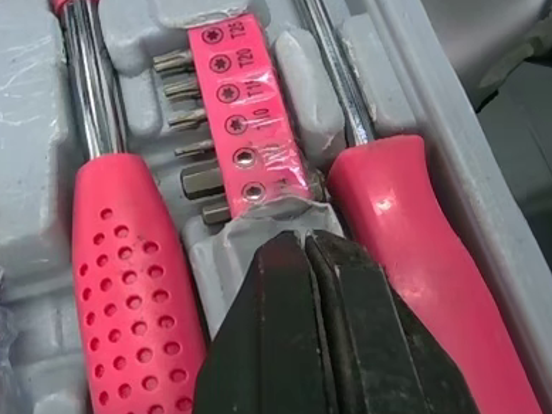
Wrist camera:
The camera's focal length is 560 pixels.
camera depth of the hammer @ column 91, row 121	11.7 centimeters
measured depth of the pink-handled screwdriver @ column 439, row 278	9.5 centimeters
farther from camera (the bit holder @ column 233, row 92 vs pixel column 239, row 298)	the bit holder @ column 233, row 92
pixel column 7, row 95 range from camera	11.6 centimeters
viewer distance to pixel column 500, row 278	10.2 centimeters
pixel column 481, row 192 camera depth	10.5 centimeters
